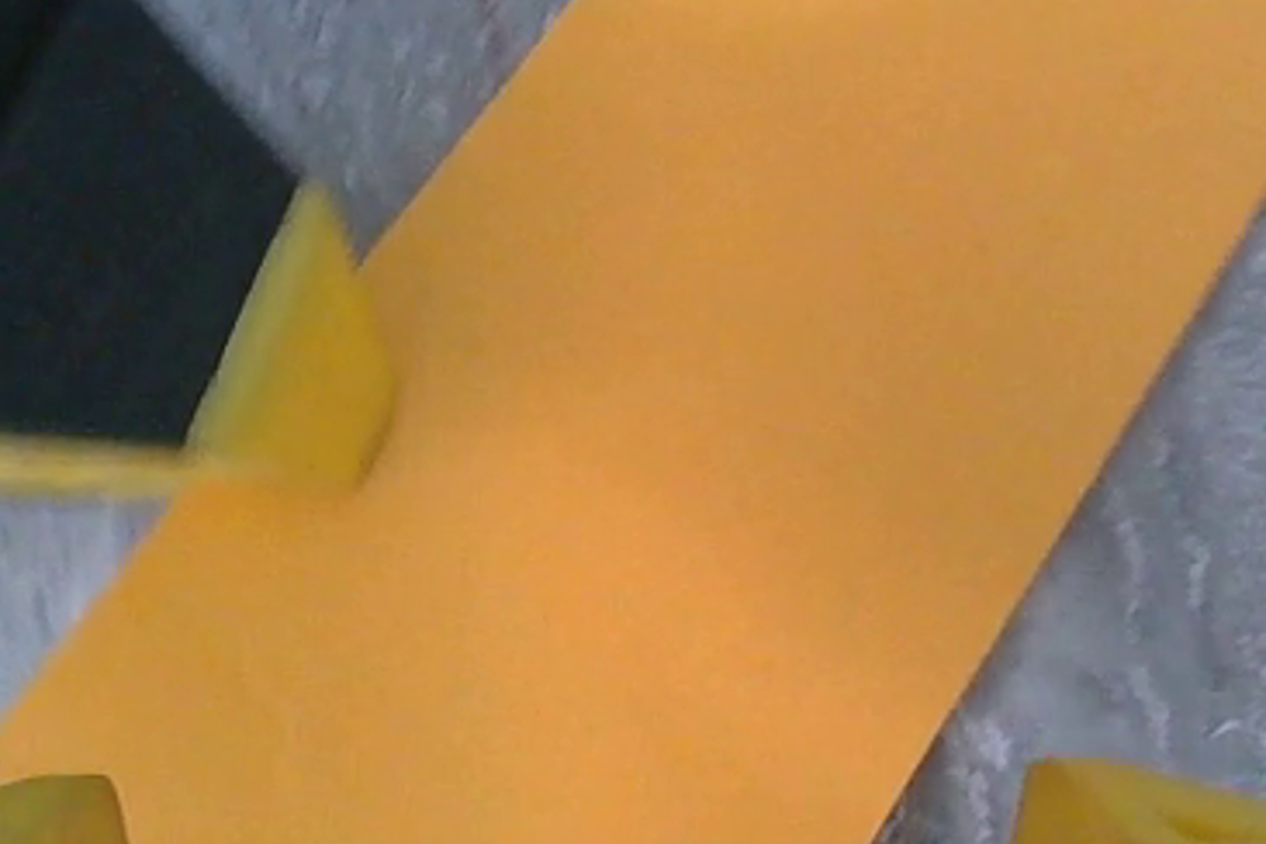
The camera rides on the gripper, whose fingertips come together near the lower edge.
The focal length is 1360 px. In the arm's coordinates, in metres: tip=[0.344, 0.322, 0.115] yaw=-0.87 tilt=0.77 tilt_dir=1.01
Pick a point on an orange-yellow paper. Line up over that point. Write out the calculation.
Orange-yellow paper: at (503, 752)
Spot straight below the gripper: (766, 775)
Offset right in the image ≈ -0.035 m
Offset up in the image ≈ 0.003 m
Image right, in the arm's axes = (cos(yaw), sin(yaw)) = (cos(-0.87), sin(-0.87)) = (0.645, -0.764)
Image up, in the arm's axes = (-sin(yaw), cos(yaw)) = (0.764, 0.645)
Move = offset right × image right + offset up × image up = -0.035 × (0.645, -0.764) + 0.003 × (0.764, 0.645) = (-0.020, 0.029) m
New position = tip + move = (0.344, 0.322) + (-0.020, 0.029) = (0.324, 0.351) m
Length of the move = √((-0.020)² + 0.029²) = 0.035 m
Already lined up (within 0.02 m)? 0.035 ≥ 0.02, so no
